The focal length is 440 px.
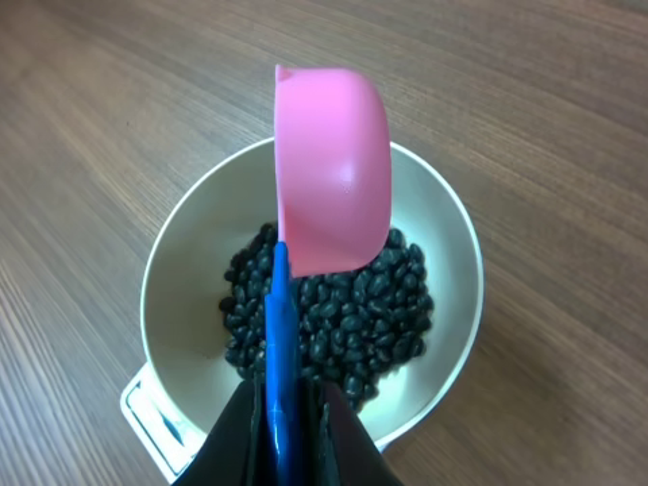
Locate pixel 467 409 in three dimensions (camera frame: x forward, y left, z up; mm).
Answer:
(262, -84, -98)

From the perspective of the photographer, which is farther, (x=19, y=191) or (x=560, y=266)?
(x=19, y=191)

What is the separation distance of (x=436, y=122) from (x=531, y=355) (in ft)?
0.60

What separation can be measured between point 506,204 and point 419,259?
0.316 ft

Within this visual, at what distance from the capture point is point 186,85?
43.6cm

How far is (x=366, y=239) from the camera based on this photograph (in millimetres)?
134

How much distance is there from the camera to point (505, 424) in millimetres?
254

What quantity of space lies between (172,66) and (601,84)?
15.33 inches

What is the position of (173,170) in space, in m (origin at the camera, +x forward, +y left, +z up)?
(0.392, 0.138, 0.066)

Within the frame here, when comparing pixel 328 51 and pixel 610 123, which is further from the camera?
pixel 328 51

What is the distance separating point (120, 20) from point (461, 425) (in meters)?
0.56

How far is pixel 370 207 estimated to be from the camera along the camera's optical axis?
0.13 meters

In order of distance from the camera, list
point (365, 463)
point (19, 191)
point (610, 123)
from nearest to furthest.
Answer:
1. point (365, 463)
2. point (610, 123)
3. point (19, 191)

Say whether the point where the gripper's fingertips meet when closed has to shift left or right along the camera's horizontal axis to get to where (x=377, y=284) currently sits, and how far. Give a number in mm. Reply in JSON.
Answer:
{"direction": "right", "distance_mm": 35}

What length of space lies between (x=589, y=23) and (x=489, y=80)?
0.09 meters

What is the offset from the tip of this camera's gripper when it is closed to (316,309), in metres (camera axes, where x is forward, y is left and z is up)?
(0.145, -0.003, -0.002)

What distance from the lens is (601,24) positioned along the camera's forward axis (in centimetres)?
34.8

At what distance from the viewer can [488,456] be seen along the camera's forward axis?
25.0 cm

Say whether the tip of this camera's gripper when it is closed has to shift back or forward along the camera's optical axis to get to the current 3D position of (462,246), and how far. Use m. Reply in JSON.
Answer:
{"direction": "forward", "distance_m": 0.112}

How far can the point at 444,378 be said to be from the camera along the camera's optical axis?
7.13 inches

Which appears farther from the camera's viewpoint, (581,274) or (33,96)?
(33,96)

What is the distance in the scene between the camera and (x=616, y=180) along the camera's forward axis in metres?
0.30

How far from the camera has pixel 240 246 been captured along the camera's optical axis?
0.28m

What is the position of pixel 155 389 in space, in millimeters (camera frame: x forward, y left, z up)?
(291, 115, -100)

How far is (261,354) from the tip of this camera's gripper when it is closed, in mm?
155

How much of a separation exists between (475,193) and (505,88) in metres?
0.10

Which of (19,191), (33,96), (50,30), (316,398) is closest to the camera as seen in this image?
(316,398)
